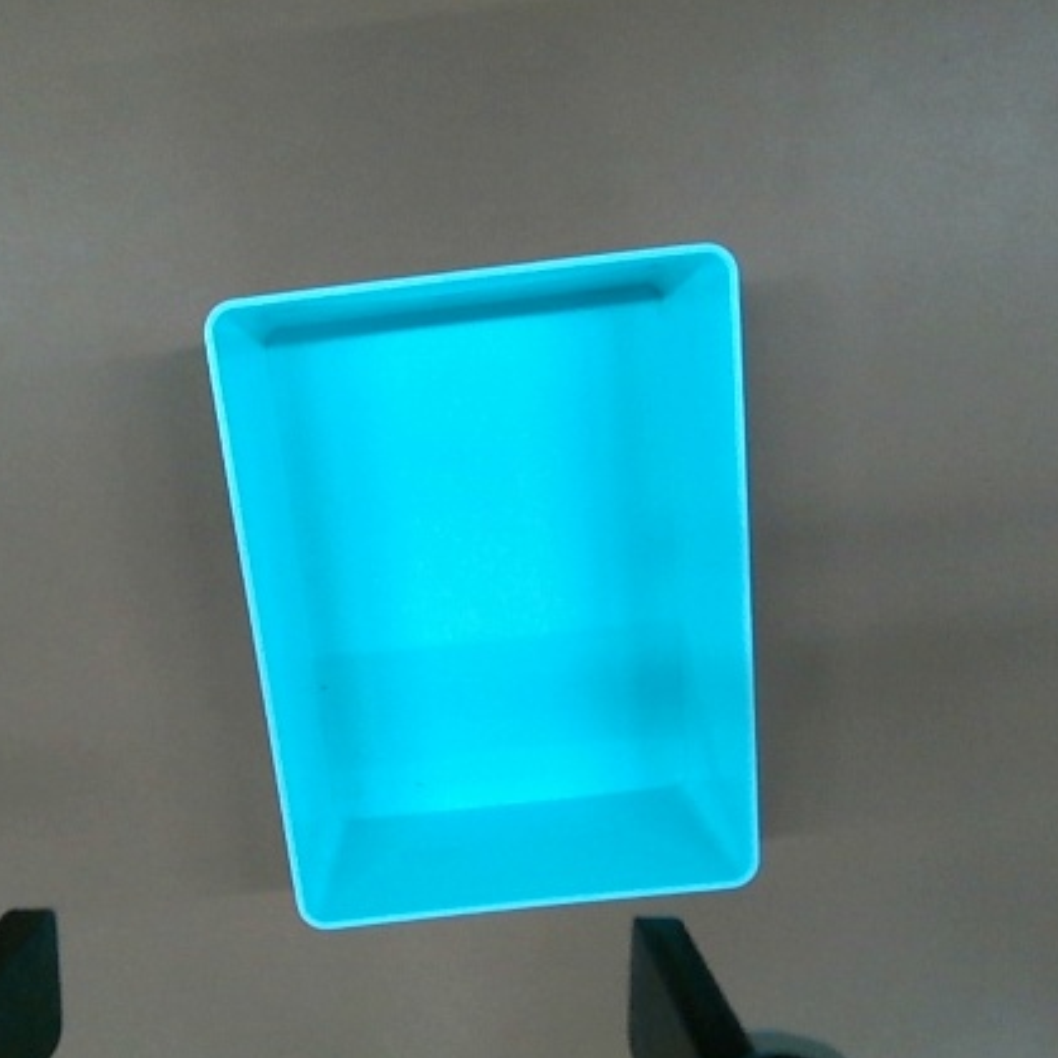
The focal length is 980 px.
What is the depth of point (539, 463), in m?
0.54
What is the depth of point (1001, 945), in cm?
60.9
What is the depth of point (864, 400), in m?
0.54
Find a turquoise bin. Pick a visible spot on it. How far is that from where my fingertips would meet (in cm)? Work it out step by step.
Where the fingertips would meet: at (353, 937), depth ≈ 16.4 cm
Turquoise bin: at (501, 582), depth ≈ 55.9 cm
Forward = object depth − fingertip depth = 55.9 − 16.4 = 39.5 cm
Right of the fingertips ≈ 5.8 cm
Down from the fingertips ≈ -6.0 cm
Straight-line distance = √(forward² + right² + down²) = √(39.5² + 5.8² + (-6.0)²) = 40.4 cm
